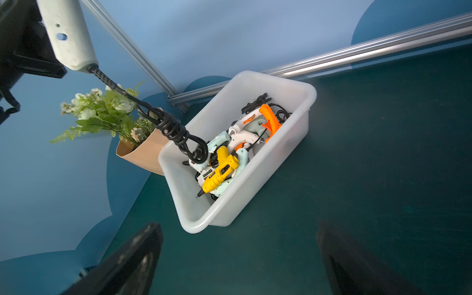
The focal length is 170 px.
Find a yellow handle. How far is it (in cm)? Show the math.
Pixel: (228, 161)
Opposite edges: (204, 181), (231, 154)
Size in pixels = √((231 - 204)² + (181 - 154)²) = 38 px
True size ≈ 9.3 cm
Distance = focal length × true size / size in pixels = 170 × 9.3 / 38 = 41.6 cm
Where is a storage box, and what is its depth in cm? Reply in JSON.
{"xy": [218, 210], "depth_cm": 31.6}
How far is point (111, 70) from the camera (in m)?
0.644
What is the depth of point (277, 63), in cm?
57.8
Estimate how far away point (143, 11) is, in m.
0.577
